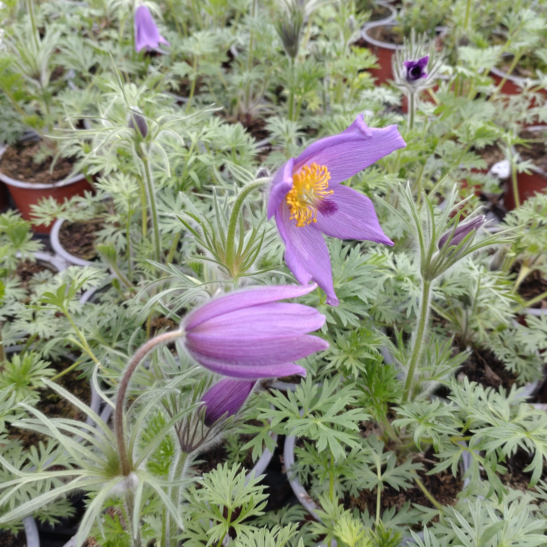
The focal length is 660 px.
End to end, the purple petal at <253, 348> spans about 5 centimetres.
A gripper closing on the purple pasque flower at <328, 199> needs an opening of about 7 centimetres.
Of the pair the hairy flower stem at <123, 390> and the purple pasque flower at <328, 199>, the one farther out is the purple pasque flower.
Going straight from the hairy flower stem at <123, 390> to the purple pasque flower at <328, 199> covers 11 centimetres.
The z-distance from the camera to the purple petal at <253, 348> is 21 centimetres.
